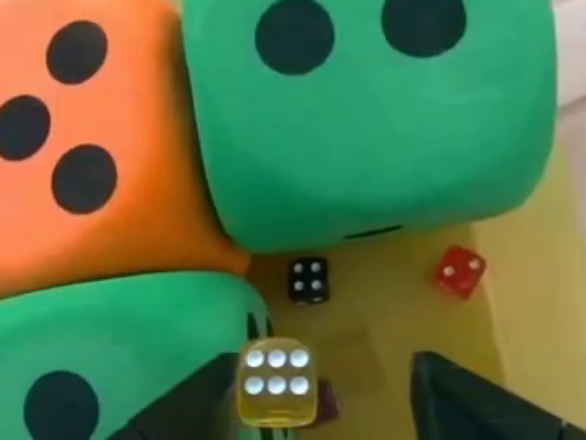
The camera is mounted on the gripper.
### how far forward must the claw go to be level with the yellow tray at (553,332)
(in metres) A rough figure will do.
0.07 metres

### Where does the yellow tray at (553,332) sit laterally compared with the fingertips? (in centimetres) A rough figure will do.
Right: 8 centimetres

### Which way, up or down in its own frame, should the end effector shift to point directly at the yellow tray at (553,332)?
Down

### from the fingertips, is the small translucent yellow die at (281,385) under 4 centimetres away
Yep

